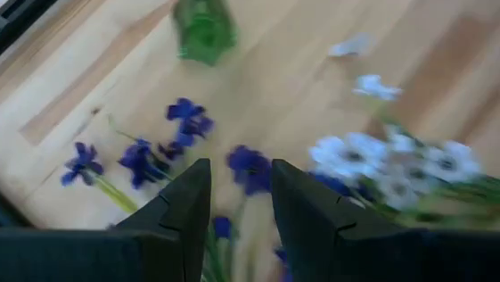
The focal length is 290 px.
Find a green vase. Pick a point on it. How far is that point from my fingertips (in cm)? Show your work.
Where the fingertips would meet: pixel (244, 174), depth ≈ 11.0 cm
Green vase: pixel (201, 27), depth ≈ 27.3 cm
Forward = object depth - fingertip depth = 27.3 - 11.0 = 16.3 cm
Right of the fingertips ≈ -2.5 cm
Down from the fingertips ≈ -11.1 cm
Straight-line distance = sqrt(forward^2 + right^2 + down^2) = sqrt(16.3^2 + (-2.5)^2 + (-11.1)^2) = 19.9 cm
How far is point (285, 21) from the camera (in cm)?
29.0
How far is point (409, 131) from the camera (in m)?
0.277
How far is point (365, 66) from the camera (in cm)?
28.5
